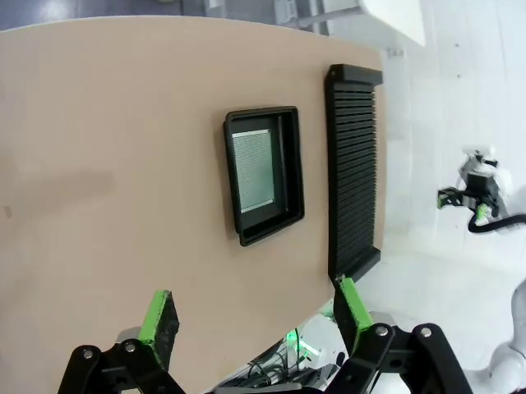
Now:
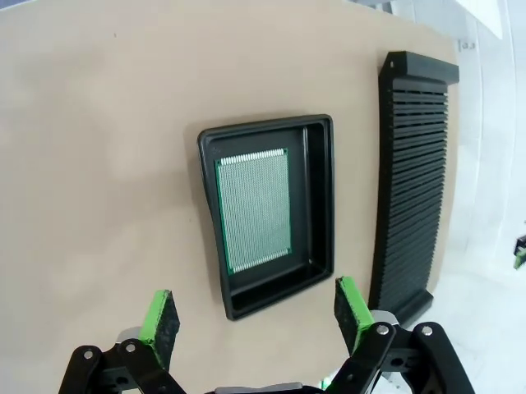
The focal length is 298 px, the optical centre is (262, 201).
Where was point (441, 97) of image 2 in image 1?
[369, 94]
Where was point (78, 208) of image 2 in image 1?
[146, 162]
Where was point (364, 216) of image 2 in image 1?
[319, 180]
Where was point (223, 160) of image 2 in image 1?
[234, 134]
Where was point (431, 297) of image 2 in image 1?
[379, 251]
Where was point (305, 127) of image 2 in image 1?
[280, 114]
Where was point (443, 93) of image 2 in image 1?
[371, 92]
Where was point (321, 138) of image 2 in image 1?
[291, 122]
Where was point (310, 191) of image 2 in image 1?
[284, 158]
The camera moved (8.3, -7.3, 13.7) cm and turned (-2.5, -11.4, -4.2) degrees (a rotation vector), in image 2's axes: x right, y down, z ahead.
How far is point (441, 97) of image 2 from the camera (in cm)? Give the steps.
Match in image 1: (369, 94)
Lens distortion: too large to triangulate
Depth ≈ 39.9 cm
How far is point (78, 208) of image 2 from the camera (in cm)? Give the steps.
Match in image 1: (146, 162)
Lens distortion: too large to triangulate
Depth ≈ 20.6 cm
